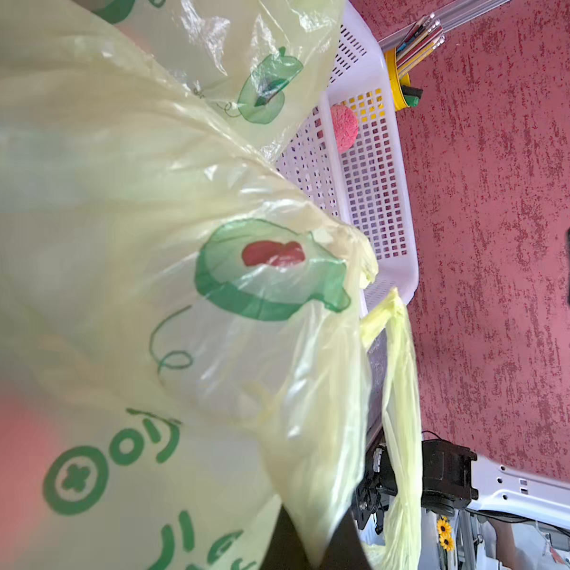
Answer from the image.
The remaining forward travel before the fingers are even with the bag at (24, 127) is 1.7 cm.
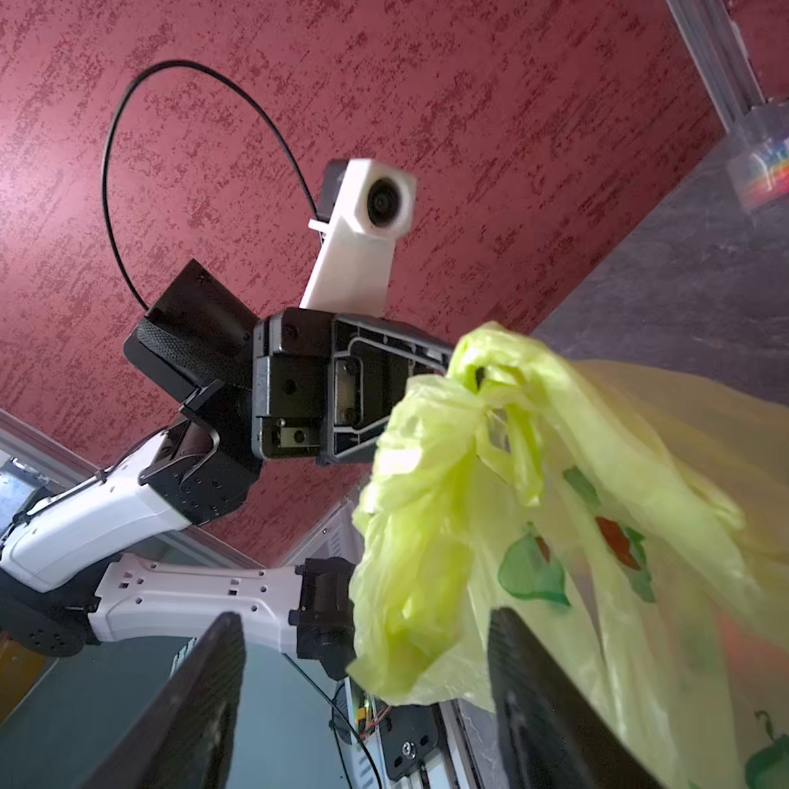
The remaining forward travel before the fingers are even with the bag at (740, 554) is 1.1 cm.
